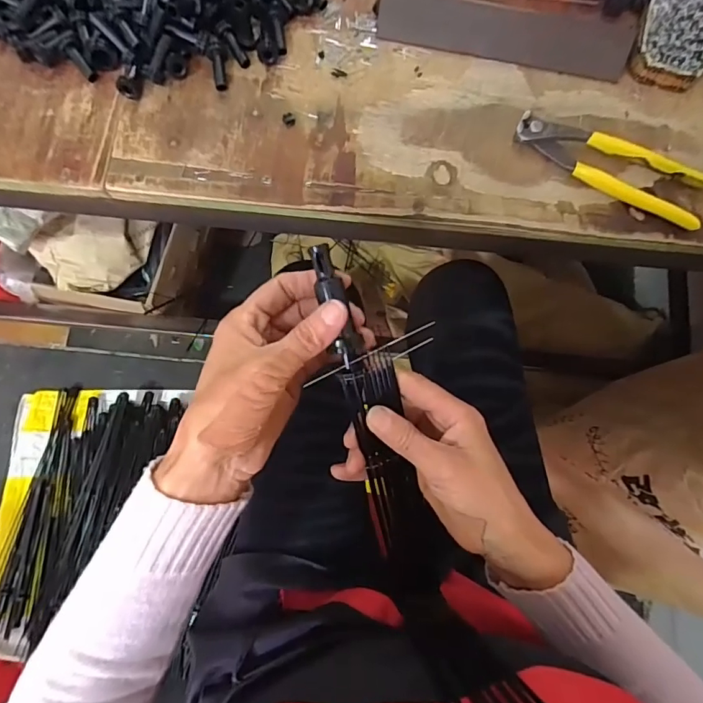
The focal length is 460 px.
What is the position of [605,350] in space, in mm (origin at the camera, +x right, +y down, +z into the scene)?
(573, -1, 1019)

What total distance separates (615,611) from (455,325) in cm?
25.9

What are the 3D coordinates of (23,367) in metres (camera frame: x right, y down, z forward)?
(-0.751, 0.036, 1.080)

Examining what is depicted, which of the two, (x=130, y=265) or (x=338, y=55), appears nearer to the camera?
(x=338, y=55)

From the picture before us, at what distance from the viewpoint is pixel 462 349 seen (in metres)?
0.45

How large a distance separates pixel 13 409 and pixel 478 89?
3.829 feet

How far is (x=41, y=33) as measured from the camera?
0.40 metres

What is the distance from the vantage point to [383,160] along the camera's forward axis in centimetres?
39.1

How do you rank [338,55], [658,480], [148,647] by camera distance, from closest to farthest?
[148,647]
[338,55]
[658,480]

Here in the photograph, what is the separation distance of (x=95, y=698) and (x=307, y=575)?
0.18 m

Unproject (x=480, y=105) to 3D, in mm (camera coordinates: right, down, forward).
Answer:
(113, -214, 399)

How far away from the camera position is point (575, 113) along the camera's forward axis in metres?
0.40

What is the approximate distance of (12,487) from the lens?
1.02m

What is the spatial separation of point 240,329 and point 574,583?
263mm

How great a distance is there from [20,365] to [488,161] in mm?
1132

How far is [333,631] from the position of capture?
391mm

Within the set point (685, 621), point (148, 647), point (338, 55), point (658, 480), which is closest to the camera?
point (148, 647)

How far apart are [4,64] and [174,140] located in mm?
166

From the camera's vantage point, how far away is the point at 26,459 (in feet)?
3.41

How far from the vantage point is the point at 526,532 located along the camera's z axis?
0.913 ft

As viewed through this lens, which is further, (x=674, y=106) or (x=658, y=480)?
(x=658, y=480)

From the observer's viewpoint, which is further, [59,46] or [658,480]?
[658,480]

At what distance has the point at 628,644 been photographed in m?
0.30
